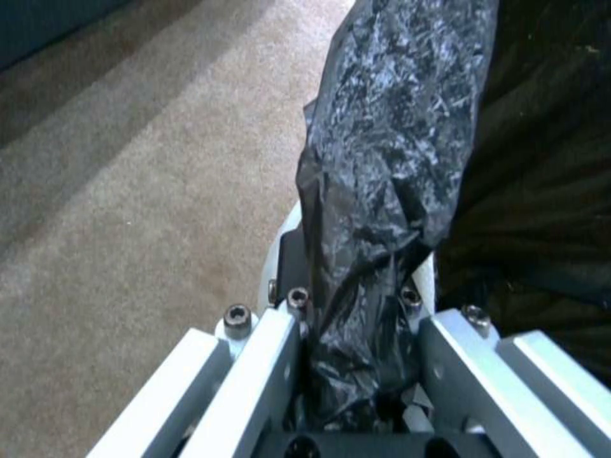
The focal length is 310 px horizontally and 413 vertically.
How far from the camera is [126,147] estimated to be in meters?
0.533

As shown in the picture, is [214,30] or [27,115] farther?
[214,30]

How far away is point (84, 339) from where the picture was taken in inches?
15.45

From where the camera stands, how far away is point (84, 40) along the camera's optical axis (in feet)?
2.004

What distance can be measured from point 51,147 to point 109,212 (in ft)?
0.443

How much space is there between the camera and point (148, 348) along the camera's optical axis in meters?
0.407

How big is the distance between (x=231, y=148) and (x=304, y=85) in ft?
0.779

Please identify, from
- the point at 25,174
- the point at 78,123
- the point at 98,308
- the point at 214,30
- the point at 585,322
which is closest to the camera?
the point at 585,322

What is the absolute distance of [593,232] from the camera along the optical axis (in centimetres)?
18.9

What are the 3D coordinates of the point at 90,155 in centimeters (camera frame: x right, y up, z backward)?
(-35.0, 8.7, -50.9)

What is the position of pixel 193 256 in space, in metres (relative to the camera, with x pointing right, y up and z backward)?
(-0.168, -0.035, -0.479)

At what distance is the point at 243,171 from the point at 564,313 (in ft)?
1.587

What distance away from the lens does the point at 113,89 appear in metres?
0.582

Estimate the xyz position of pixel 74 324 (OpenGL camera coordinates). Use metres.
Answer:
(-0.294, -0.095, -0.397)

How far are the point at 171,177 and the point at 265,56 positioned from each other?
1.146ft

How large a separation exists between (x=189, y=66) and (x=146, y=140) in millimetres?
184

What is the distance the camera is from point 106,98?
0.568 meters

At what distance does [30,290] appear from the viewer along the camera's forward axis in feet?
1.313

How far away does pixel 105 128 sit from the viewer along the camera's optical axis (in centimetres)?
53.9

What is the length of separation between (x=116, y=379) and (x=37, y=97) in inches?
16.06

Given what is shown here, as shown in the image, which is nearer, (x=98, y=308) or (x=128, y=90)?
(x=98, y=308)

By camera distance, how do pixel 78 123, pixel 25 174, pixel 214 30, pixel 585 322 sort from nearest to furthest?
1. pixel 585 322
2. pixel 25 174
3. pixel 78 123
4. pixel 214 30

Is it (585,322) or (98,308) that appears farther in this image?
(98,308)
